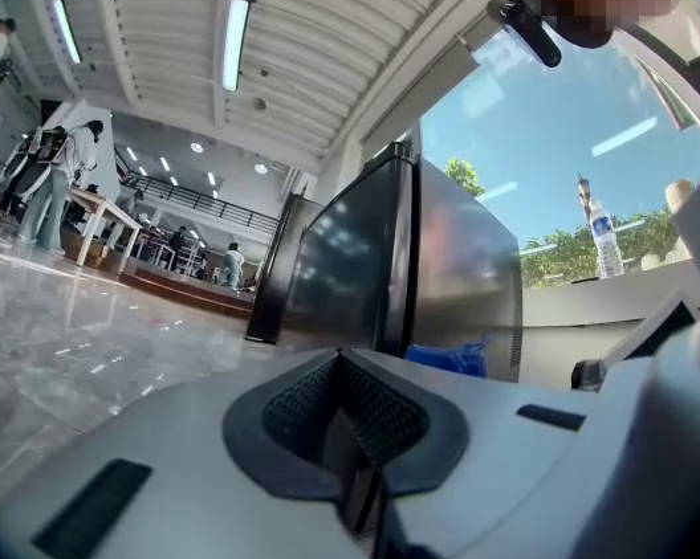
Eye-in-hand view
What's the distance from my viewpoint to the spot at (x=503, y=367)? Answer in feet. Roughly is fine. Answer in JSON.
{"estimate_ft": 1}
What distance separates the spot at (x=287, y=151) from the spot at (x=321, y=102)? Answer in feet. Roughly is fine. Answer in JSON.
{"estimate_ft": 4}
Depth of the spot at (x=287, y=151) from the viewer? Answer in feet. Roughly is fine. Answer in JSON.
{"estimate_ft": 10}
